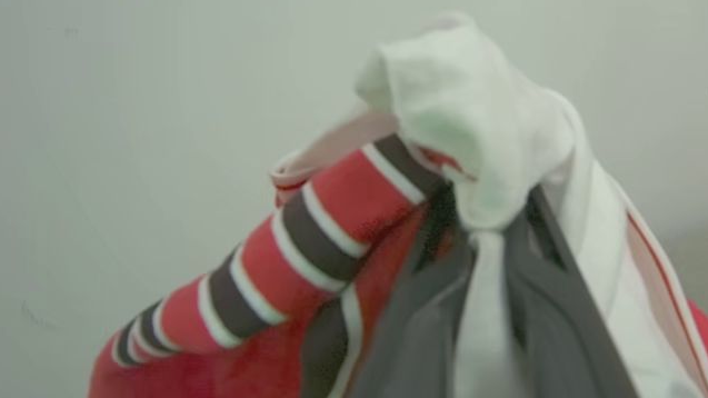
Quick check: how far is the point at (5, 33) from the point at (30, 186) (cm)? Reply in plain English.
distance from the point at (5, 33) to the point at (30, 186) is roughly 12.0cm

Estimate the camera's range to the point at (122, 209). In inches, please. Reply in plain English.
The point at (122, 209) is at a depth of 20.6in.

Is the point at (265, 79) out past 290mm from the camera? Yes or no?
yes

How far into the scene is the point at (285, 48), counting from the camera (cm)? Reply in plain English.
In camera coordinates, the point at (285, 48) has a depth of 52.7cm.

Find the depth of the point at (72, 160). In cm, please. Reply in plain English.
The camera is separated from the point at (72, 160) by 49.5cm.

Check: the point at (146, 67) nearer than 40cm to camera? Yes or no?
no

